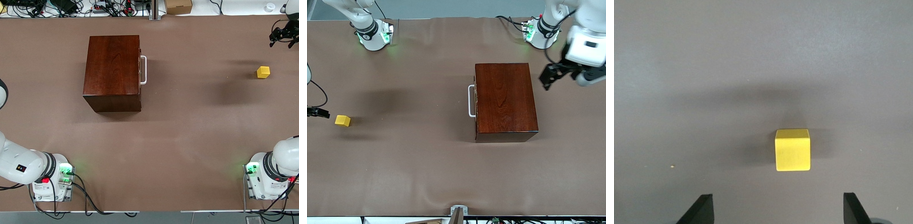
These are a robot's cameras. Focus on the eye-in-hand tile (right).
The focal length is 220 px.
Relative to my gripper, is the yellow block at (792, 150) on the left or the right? right
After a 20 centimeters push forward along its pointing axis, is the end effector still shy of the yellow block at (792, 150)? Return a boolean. false
